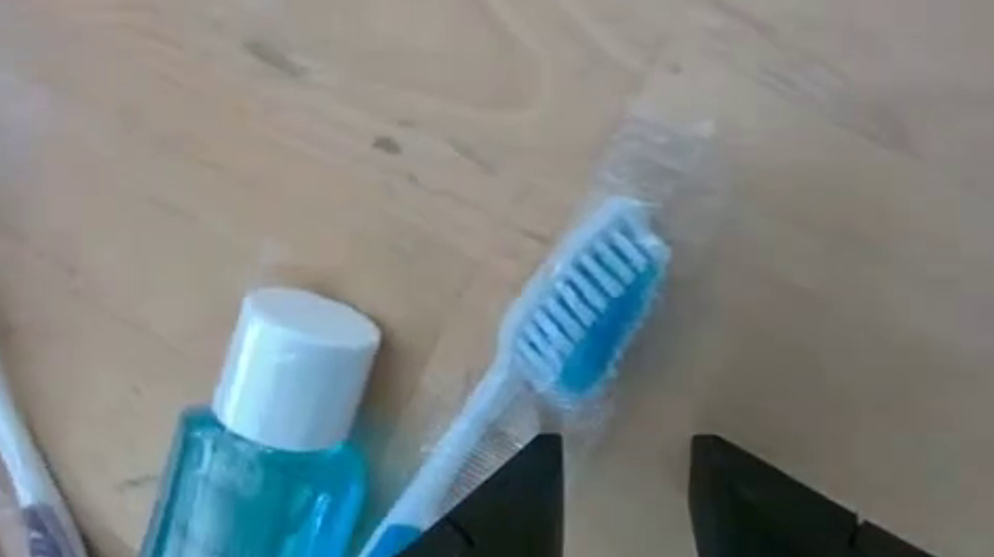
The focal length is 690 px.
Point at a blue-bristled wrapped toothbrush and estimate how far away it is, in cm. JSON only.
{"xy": [543, 361], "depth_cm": 10.7}
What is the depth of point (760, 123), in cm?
10.1
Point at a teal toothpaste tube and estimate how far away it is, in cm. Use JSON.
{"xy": [283, 477], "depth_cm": 11.5}
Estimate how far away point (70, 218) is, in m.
0.140
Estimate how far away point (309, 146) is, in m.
0.122
